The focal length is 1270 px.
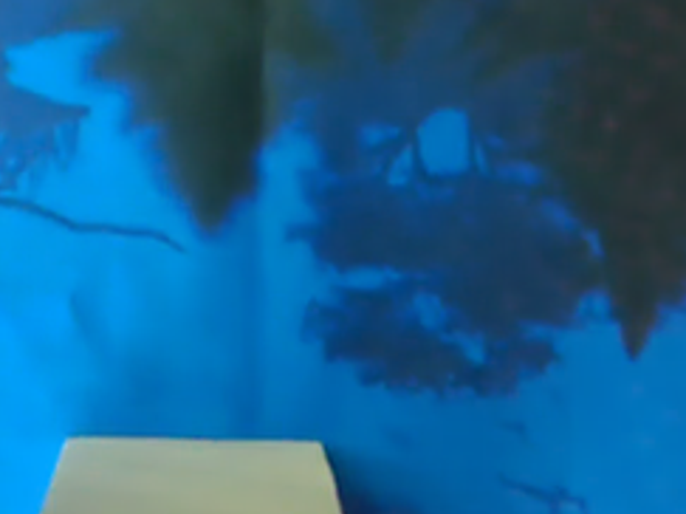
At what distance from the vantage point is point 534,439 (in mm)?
301

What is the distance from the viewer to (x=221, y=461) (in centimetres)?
27.9

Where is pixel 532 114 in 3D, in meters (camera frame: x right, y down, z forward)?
(0.041, -0.032, 0.289)

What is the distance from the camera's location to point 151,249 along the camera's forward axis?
284 mm

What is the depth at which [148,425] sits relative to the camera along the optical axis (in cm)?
29.0

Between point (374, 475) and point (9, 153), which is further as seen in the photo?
point (374, 475)

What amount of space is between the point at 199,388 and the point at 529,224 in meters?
0.083

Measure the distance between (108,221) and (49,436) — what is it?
51mm

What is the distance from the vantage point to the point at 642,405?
30.3cm

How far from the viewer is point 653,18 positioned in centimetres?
28.9

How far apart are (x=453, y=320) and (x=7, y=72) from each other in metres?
0.115

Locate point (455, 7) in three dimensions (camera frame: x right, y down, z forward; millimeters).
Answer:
(25, -55, 283)

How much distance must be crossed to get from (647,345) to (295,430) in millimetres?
82

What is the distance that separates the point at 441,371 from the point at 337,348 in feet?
0.079

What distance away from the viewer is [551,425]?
0.301 metres

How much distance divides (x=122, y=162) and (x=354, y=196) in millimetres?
52

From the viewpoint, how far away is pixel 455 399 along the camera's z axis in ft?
0.976

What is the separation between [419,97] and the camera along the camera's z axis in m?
0.285

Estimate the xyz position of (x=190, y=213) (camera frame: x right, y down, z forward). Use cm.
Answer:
(-3.4, -1.0, 28.3)

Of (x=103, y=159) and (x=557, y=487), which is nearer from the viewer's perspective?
(x=103, y=159)
